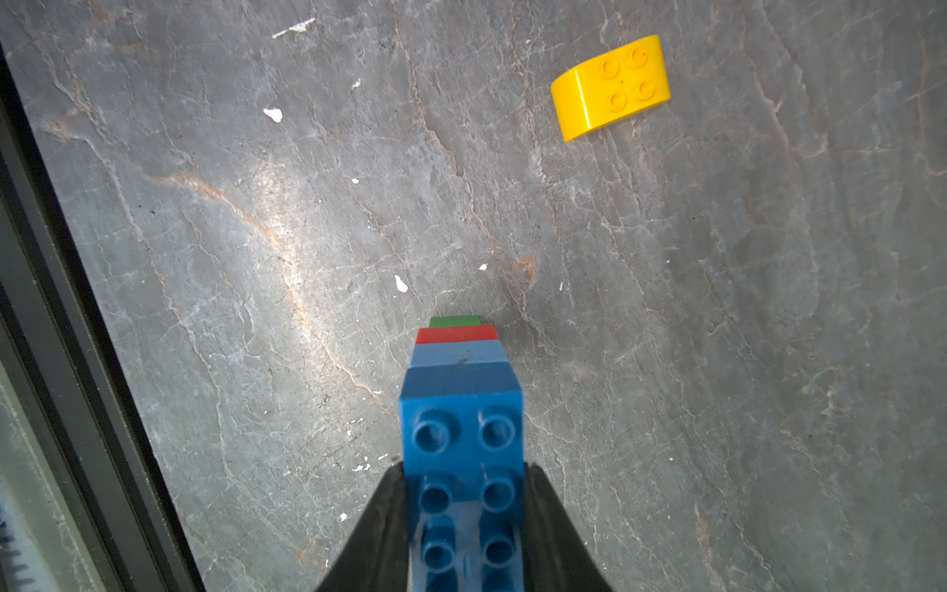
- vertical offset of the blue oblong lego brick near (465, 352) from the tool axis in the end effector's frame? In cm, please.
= up: 2.3
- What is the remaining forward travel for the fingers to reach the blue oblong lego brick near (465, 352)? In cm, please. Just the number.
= 2.9
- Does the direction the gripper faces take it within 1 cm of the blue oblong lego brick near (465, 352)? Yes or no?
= No
